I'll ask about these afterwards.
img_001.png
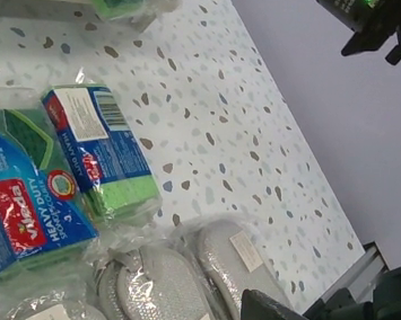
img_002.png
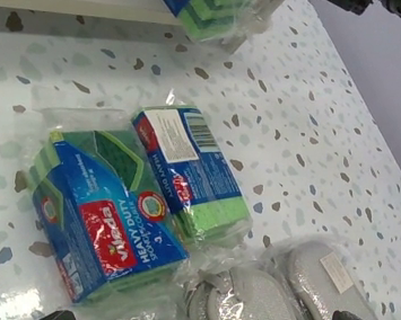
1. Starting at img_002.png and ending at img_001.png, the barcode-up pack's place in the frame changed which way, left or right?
left
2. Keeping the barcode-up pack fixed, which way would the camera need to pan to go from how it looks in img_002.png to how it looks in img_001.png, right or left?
right
